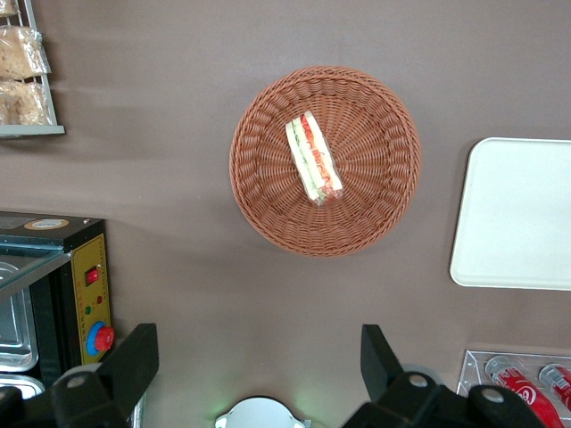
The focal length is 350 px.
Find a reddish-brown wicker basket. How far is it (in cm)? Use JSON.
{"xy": [258, 204], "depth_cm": 57.6}
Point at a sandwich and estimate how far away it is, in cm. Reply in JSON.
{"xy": [314, 158], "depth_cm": 48.8}
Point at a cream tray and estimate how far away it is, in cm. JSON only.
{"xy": [517, 214], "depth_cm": 59.8}
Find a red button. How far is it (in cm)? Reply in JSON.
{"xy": [92, 276], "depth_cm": 58.4}
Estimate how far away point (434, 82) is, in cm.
54.7
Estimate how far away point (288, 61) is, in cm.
54.5
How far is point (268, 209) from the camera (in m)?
0.59
